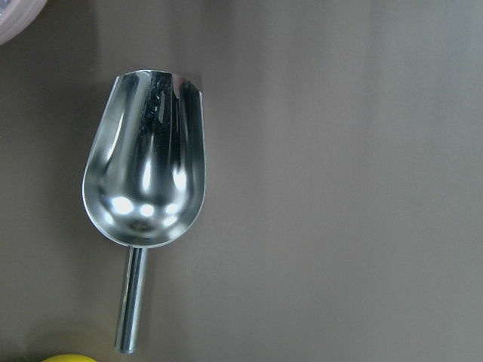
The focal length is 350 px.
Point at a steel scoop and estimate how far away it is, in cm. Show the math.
Position in the image: (143, 185)
Edge pixels: (87, 211), (198, 211)
Size in the image = 198 - 87 = 111 px
Actual size: about 8.9 cm
Distance from the camera = focal length * actual size / size in the image = 350 * 8.9 / 111 = 28.1 cm
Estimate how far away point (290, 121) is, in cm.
32.3
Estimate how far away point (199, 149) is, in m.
0.306
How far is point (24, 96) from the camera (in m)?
0.297
